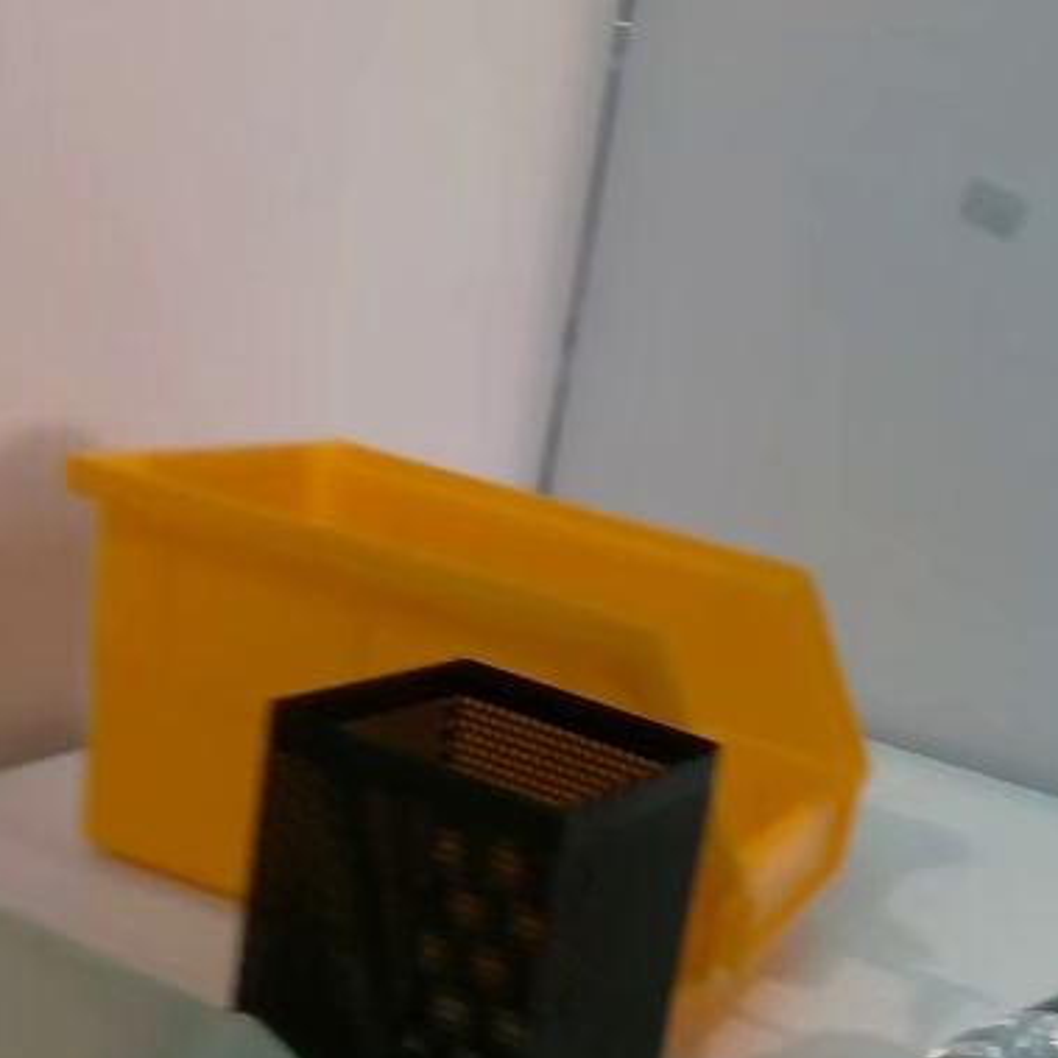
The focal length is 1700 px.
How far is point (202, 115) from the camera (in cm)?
59.2
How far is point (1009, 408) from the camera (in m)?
0.810
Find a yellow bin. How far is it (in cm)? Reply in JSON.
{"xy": [294, 568], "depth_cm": 46.6}
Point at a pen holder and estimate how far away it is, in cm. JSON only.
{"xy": [481, 847], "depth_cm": 32.8}
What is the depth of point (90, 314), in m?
0.571
